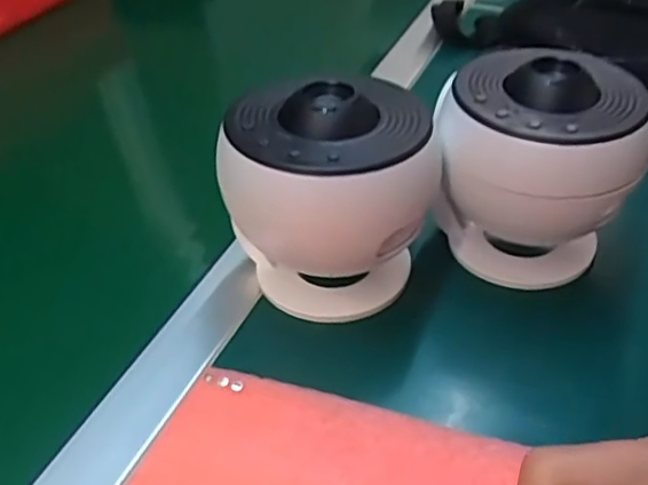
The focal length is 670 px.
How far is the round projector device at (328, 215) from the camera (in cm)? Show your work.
Endpoints: (328, 77), (328, 324)
Real size: about 13.2 cm
Size in pixels = 324 - 77 = 247 px
Distance = focal length * real size / size in pixels = 670 * 13.2 / 247 = 35.8 cm
